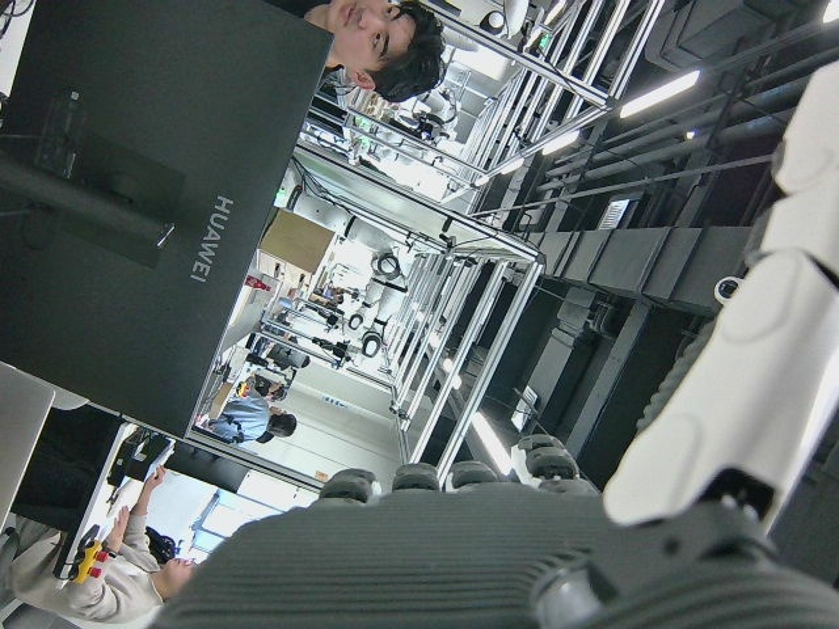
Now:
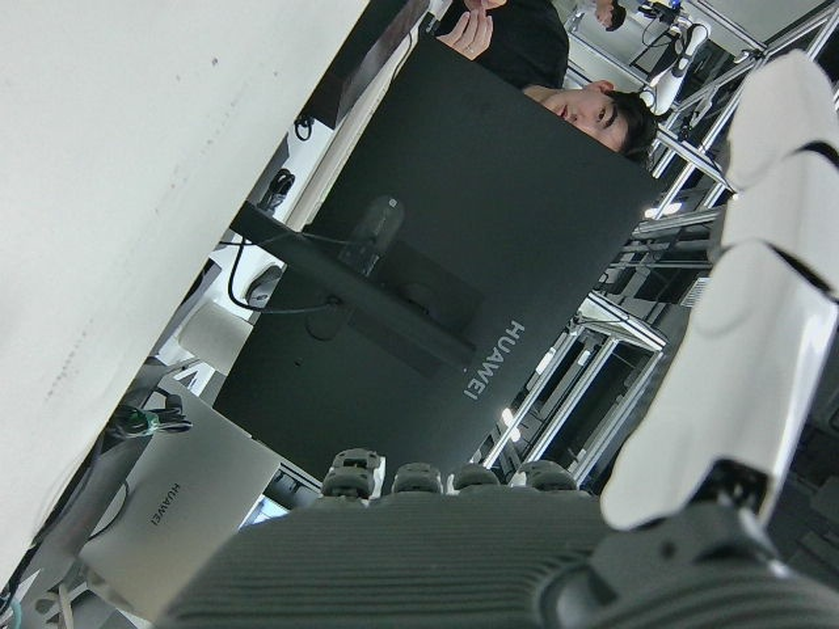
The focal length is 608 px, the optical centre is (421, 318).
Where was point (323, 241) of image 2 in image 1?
[15, 143]
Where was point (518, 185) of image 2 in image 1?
[191, 56]
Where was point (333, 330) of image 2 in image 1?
[50, 238]
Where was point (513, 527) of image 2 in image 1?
on the gripper
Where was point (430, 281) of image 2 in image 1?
[130, 169]
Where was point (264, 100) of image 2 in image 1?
out of view
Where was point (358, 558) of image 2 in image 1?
on the gripper
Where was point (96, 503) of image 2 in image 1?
out of view
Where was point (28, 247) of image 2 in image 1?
out of view
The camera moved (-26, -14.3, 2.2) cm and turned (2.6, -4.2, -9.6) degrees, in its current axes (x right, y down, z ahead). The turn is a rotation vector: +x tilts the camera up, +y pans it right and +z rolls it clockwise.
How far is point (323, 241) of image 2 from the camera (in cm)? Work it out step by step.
In image 1: (15, 143)
Lens distortion: small
With the camera's turn undone = (15, 143) rotated by (-2.6, 4.2, 9.6) degrees = (111, 121)
Disparity in x = 111 - 323 = -212 px
Pixels from centre = 111 - 421 = -310 px
Depth = (focal length * move right - pixels from centre * move ahead) / disparity = (608 * (-26) - (-310) * 2.2) / (-212) = (-15808 - (-682)) / (-212) = -15126 / (-212) = 71.3 cm
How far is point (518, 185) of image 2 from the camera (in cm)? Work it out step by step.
In image 1: (191, 56)
Lens distortion: small
With the camera's turn undone = (191, 56) rotated by (-2.6, 4.2, 9.6) degrees = (287, 64)
Disparity in x = 287 - 518 = -231 px
Pixels from centre = 287 - 421 = -134 px
Depth = (focal length * move right - pixels from centre * move ahead) / disparity = (608 * (-26) - (-134) * 2.2) / (-231) = (-15808 - (-294.8)) / (-231) = -15513.2 / (-231) = 67.2 cm
